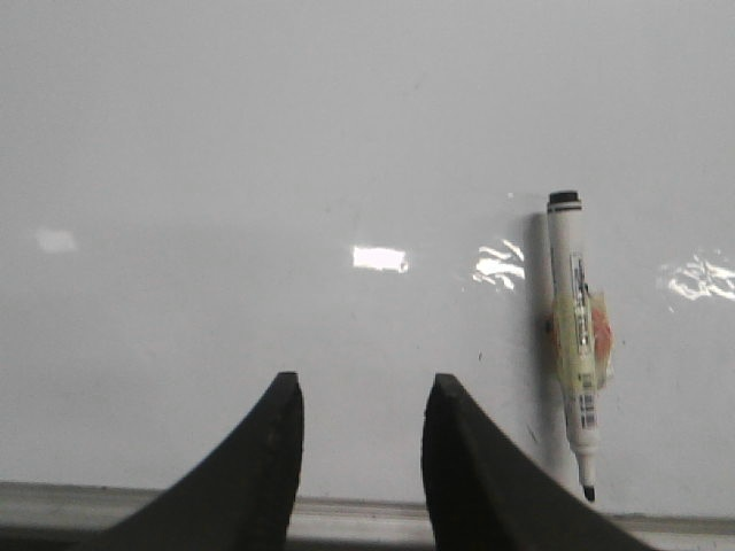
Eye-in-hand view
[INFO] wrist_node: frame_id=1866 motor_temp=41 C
**How far into the scene is the marker @ [574, 338], counting from the camera? Report lengths in centimeters.**
~25.4 centimeters

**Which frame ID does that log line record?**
The log line records frame ID 1866.

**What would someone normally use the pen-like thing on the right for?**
It is normally used for writing or drawing.

**Camera-to-pixel [30, 253] range? Report lengths in centimeters.**
~25.9 centimeters

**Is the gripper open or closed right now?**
It's open.

**What is the direct line distance between pixel [30, 253] and the board @ [288, 172]? Report lengths in centimeters.**
~12.2 centimeters

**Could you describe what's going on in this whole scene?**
A white marker with black ends is held upright against a glossy white surface, with a reddish-orange patch behind it. Two dark gripper fingers reach in from the bottom edge, and bright reflections of light shine on the surface. A pale ledge or frame runs along the lower part of the view.

